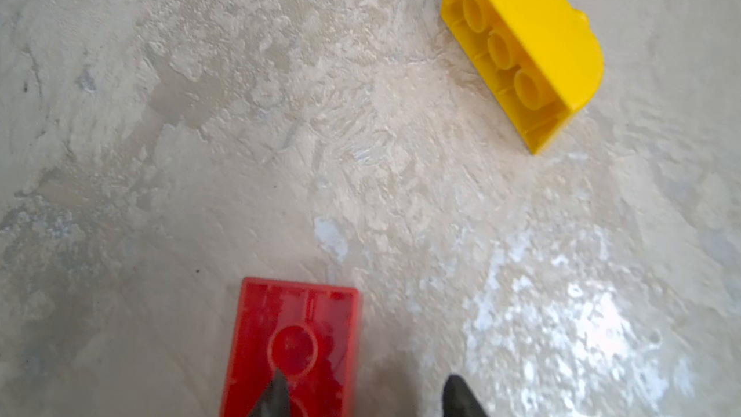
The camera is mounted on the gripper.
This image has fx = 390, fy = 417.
**Question:** From the camera's angle, does the red brick seen at (302, 316) head right if it's pushed at the curved yellow brick seen at (525, 43)?
[A] no
[B] yes
**Answer:** [B]

**Question:** If the aim is to nudge the red brick seen at (302, 316) so it ends up further from the curved yellow brick seen at (525, 43), should the gripper contact the red brick seen at (302, 316) on its left or right side from the camera's perspective?
[A] right
[B] left
**Answer:** [A]

